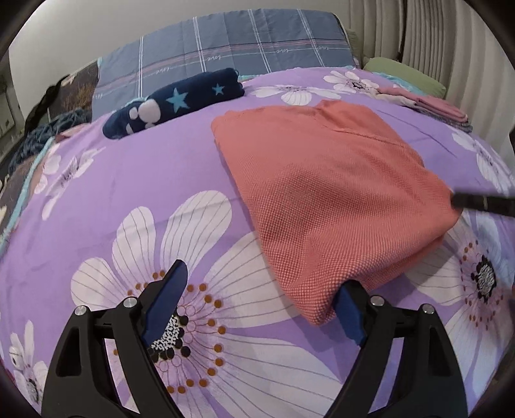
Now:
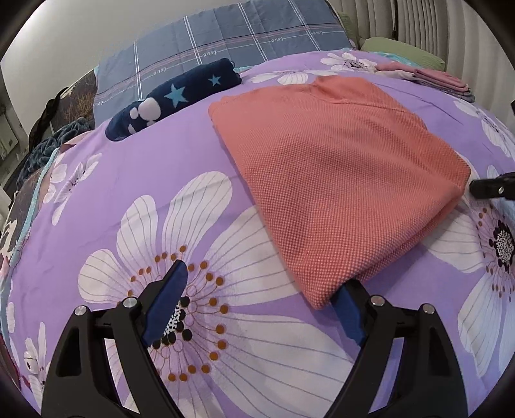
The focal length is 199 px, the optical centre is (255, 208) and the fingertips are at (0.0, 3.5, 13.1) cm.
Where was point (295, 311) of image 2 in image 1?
[290, 336]
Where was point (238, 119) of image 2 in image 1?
[241, 141]
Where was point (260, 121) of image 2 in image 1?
[264, 147]
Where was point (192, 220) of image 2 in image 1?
[191, 239]
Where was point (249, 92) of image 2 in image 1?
[253, 109]
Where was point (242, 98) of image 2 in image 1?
[246, 115]
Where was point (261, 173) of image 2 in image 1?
[261, 199]
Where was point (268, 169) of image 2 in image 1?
[268, 196]
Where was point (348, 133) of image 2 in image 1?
[349, 167]
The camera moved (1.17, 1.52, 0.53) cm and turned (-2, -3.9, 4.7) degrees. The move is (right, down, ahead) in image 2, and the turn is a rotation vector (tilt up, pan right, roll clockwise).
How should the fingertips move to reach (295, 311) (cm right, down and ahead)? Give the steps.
Same point in image 1: (290, 336)
Lens distortion: too large to triangulate
Depth by eye ≈ 10.1 cm
Right of the camera ≈ 2.3 cm
Down from the camera ≈ 5.9 cm
From the fingertips = (right, down, depth) - fingertips = (2.3, 5.9, 10.1) - (0.0, 3.5, 13.1) = (2.3, 2.4, -3.0) cm
Would closing now pinch that exact spot? maybe
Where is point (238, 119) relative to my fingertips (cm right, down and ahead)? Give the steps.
Same point in image 1: (241, 141)
Lens distortion: too large to triangulate
Depth by eye ≈ 19.3 cm
Right of the camera ≈ -1.8 cm
Down from the camera ≈ -9.4 cm
From the fingertips = (right, down, depth) - fingertips = (-1.8, -9.4, 19.3) - (0.0, 3.5, 13.1) = (-1.8, -12.9, 6.2) cm
Would closing now pinch that exact spot? no
